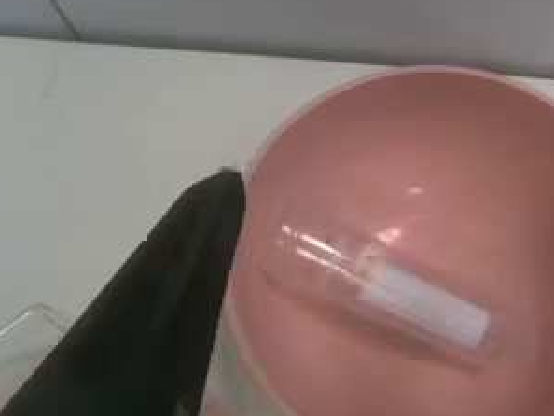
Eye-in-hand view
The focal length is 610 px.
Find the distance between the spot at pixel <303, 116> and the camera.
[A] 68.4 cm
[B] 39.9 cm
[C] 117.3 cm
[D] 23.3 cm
[D] 23.3 cm
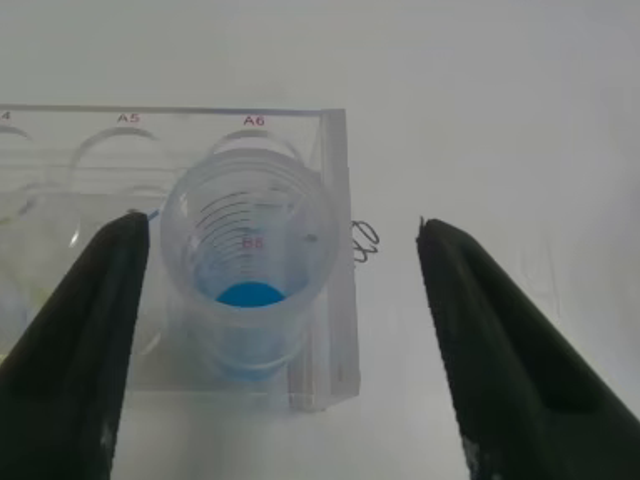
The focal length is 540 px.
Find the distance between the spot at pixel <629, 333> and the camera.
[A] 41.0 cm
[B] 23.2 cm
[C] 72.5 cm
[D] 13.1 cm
[B] 23.2 cm
